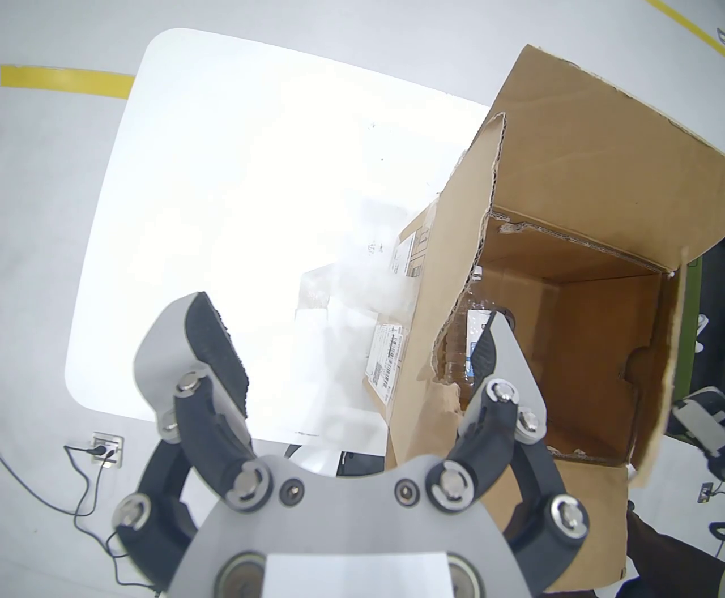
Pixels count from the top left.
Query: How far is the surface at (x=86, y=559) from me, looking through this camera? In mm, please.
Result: 876
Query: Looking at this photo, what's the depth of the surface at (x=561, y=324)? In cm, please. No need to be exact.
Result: 43
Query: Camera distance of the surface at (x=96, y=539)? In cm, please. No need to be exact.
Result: 88
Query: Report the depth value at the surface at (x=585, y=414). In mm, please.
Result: 350
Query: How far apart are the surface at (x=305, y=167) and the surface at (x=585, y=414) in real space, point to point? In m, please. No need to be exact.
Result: 0.53
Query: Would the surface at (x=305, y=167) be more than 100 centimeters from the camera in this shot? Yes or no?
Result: no
